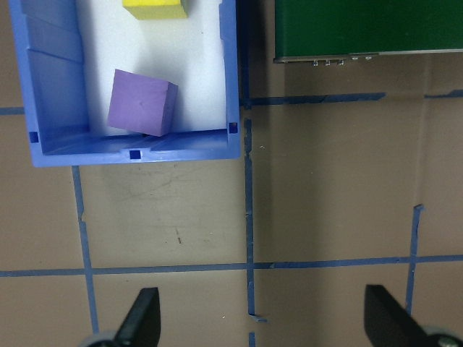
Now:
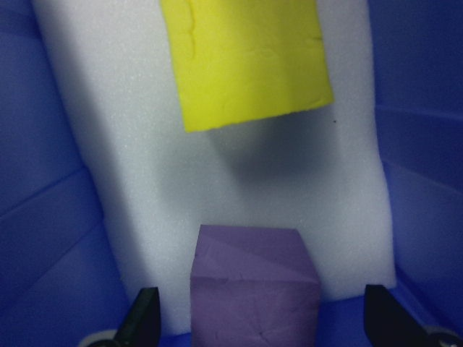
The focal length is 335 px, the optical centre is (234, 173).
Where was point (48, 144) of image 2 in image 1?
[64, 12]
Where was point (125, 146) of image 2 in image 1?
[100, 26]
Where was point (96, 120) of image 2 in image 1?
[88, 11]
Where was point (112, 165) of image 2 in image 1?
[92, 35]
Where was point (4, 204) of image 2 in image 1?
[45, 21]
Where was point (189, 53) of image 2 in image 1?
out of view
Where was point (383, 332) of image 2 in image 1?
on the gripper
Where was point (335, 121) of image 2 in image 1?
[201, 32]
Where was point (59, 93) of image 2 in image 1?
out of view
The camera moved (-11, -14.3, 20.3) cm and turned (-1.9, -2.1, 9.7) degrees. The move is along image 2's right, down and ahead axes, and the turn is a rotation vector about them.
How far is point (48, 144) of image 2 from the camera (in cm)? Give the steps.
Same point in image 1: (64, 12)
Lens distortion: small
Corrected for the turn = (64, 12) rotated by (1.9, 2.1, -9.7) degrees = (51, 31)
Disparity in y = 31 - 144 = -113 px
Pixels from centre = 31 - 173 = -142 px
Depth = (focal length · move down - pixels from centre · move ahead) / disparity = (335 · (-14.3) - (-142) · 20.3) / (-113) = (-4790.5 - (-2882.6)) / (-113) = -1907.9 / (-113) = 16.9 cm
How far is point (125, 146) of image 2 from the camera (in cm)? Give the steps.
Same point in image 1: (100, 26)
Lens distortion: small
Corrected for the turn = (100, 26) rotated by (1.9, 2.1, -9.7) degrees = (89, 39)
Disparity in y = 39 - 146 = -107 px
Pixels from centre = 39 - 173 = -134 px
Depth = (focal length · move down - pixels from centre · move ahead) / disparity = (335 · (-14.3) - (-134) · 20.3) / (-107) = (-4790.5 - (-2720.2)) / (-107) = -2070.3 / (-107) = 19.3 cm
